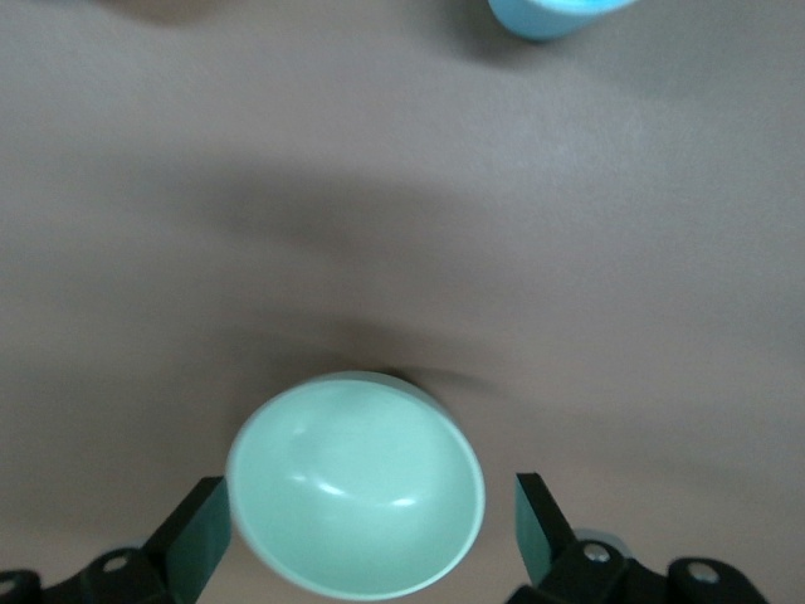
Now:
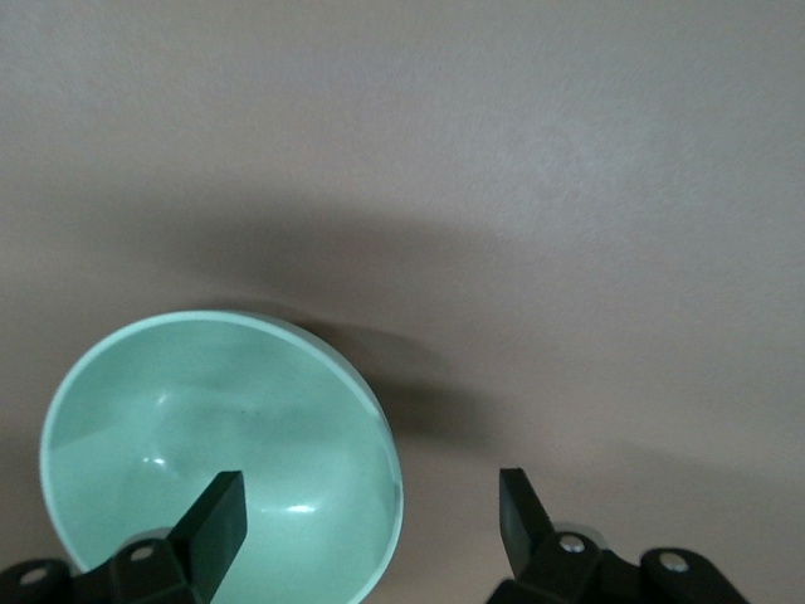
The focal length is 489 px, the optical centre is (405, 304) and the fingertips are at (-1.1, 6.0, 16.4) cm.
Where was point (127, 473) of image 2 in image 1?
[282, 490]
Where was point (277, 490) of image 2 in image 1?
[386, 490]
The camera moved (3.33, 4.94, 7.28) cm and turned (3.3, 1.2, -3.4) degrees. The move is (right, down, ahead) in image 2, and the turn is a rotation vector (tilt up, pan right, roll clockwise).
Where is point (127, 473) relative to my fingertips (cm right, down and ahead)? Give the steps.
Match in image 1: (282, 490)
Lens distortion: small
Corrected for the turn = (282, 490) rotated by (-3.3, -1.2, 3.4) degrees = (256, 516)
Parallax in x = 256 − 127 = 129 px
Pixels from centre = 256 − 405 = -149 px
Depth = (focal length × move right − pixels from centre × move ahead) / parallax = (489 × 3.33 − (-149) × 7.28) / 129 = (1628.37 − (-1084.72)) / 129 = 2713.09 / 129 = 21.0 cm
Right of the camera ≈ -12.1 cm
Down from the camera ≈ 7.4 cm
Offset = (right, down, depth) − fingertips = (-12.1, 7.4, 21.0) − (-1.1, 6.0, 16.4) = (-11.0, 1.4, 4.6) cm
Would closing now pinch that exact spot? no
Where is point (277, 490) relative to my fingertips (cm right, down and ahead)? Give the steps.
Match in image 1: (386, 490)
Lens distortion: small
Corrected for the turn = (386, 490) rotated by (-3.3, -1.2, 3.4) degrees = (363, 521)
Parallax in x = 363 − 277 = 86 px
Pixels from centre = 363 − 405 = -42 px
Depth = (focal length × move right − pixels from centre × move ahead) / parallax = (489 × 3.33 − (-42) × 7.28) / 86 = (1628.37 − (-305.76)) / 86 = 1934.13 / 86 = 22.5 cm
Right of the camera = (x − centre x) × depth / focal length = (277 − 405) × 22.5 / 489 = -5.9 cm
Down from the camera = (y − centre y) × depth / focal length = (490 − 304) × 22.5 / 489 = 8.6 cm
Offset = (right, down, depth) − fingertips = (-5.9, 8.6, 22.5) − (-1.1, 6.0, 16.4) = (-4.8, 2.6, 6.1) cm
Would closing now pinch that exact spot? no
